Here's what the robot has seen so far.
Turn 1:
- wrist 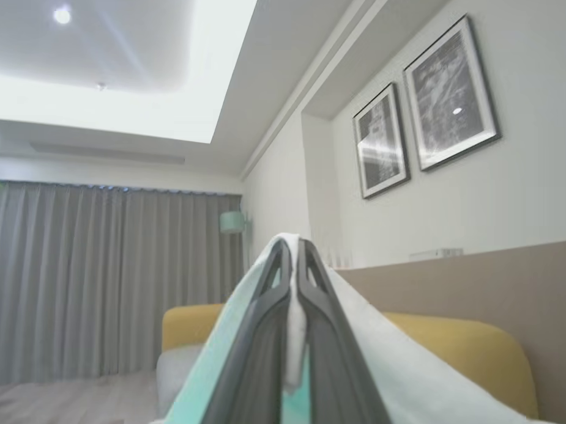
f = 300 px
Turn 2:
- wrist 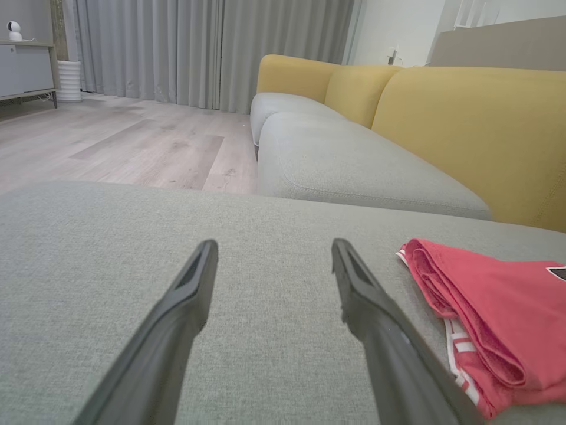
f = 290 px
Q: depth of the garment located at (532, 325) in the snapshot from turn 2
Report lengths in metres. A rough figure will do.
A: Depth: 0.2 m.
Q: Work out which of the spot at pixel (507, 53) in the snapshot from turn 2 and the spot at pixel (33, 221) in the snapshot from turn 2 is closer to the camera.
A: Going with the spot at pixel (33, 221) in the snapshot from turn 2.
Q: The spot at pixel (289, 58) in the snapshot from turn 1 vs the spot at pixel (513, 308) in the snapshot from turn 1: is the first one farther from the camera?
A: yes
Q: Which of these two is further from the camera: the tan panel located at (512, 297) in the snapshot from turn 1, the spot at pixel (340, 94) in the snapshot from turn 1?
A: The spot at pixel (340, 94) in the snapshot from turn 1 is further.
